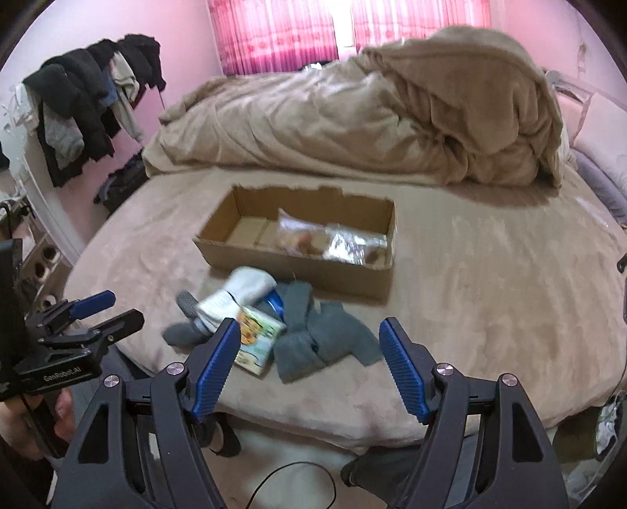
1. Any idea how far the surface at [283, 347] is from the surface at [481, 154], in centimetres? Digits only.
52.3
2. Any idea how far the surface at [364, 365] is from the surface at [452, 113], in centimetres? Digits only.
48.1
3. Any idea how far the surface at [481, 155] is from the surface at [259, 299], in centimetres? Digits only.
53.7
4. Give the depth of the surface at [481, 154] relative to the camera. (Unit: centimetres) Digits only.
38.5
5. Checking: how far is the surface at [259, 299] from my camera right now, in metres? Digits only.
0.274
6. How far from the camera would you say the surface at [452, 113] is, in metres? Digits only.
0.359
